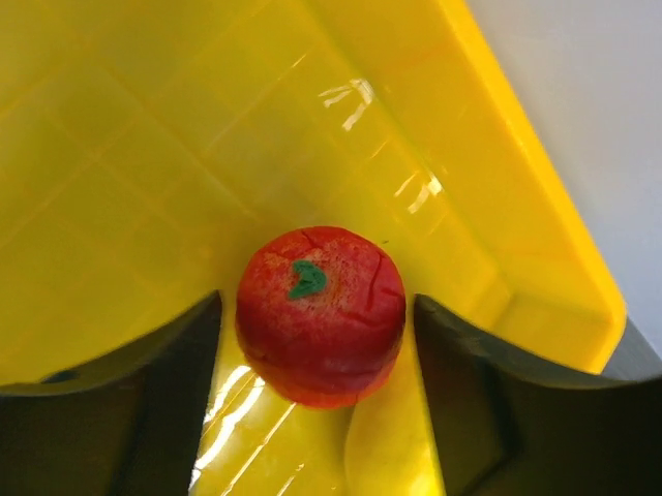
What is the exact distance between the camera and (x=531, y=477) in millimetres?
72

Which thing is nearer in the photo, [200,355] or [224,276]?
[200,355]

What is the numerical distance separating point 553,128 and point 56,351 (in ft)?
0.80

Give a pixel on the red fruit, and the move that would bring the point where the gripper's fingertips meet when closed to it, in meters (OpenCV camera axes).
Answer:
[326,342], offset (0.002, 0.010, -0.023)

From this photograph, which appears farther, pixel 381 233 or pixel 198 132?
pixel 381 233

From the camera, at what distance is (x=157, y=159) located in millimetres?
154

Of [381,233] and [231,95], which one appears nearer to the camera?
[231,95]

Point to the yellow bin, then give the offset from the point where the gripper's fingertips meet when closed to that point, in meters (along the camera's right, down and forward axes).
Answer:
(538, 207), offset (0.096, -0.038, 0.032)

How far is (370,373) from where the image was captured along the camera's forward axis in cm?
13.1

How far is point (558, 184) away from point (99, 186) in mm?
188

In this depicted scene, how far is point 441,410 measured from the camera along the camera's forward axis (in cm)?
11.8

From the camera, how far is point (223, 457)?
0.591 feet

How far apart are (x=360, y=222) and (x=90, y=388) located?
0.481ft

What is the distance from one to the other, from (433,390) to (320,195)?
9.9 cm

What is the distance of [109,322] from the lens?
15.3 cm

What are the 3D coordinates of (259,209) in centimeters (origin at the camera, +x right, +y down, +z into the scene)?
(-3.1, -1.8, 17.4)

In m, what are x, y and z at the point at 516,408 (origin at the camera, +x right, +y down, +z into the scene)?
(0.034, 0.029, 0.073)

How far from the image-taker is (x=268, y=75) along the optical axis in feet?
0.55

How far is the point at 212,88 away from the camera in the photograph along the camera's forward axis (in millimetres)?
159
